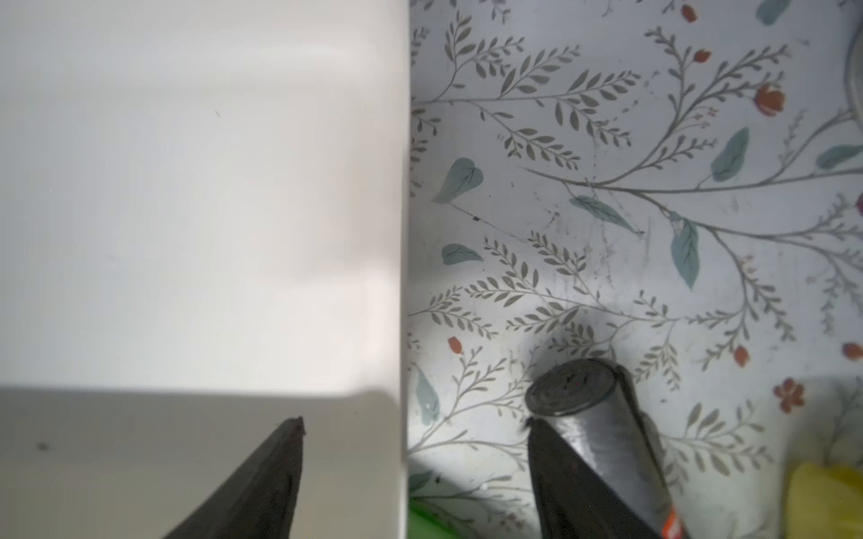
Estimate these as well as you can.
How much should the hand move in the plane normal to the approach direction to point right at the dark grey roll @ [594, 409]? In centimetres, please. 7.5 to the right / 2.2 down
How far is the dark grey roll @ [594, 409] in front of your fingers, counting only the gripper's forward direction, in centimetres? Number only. 2.8
